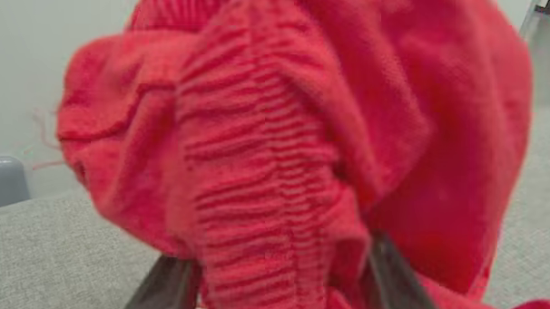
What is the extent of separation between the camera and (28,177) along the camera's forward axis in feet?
1.730

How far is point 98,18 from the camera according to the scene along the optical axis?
0.494 m

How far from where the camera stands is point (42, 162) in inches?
20.85

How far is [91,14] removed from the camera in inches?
19.22

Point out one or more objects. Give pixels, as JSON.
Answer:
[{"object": "clothing", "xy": [310, 153]}]

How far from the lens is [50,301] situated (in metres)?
0.196

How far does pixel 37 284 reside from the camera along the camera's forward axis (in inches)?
8.05

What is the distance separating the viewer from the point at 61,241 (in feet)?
0.766
